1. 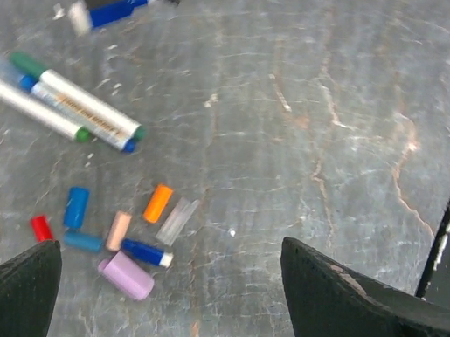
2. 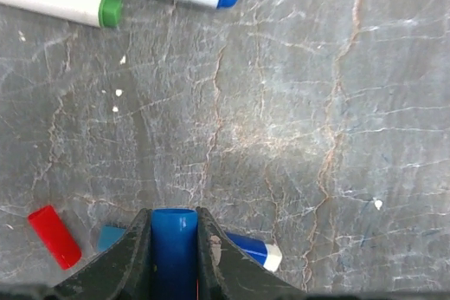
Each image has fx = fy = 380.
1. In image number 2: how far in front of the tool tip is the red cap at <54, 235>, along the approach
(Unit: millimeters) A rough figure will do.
7 mm.
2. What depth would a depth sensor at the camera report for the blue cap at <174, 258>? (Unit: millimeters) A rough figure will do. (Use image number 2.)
116 mm.
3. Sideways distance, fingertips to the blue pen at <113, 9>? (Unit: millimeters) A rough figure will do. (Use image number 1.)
Left: 29 mm.
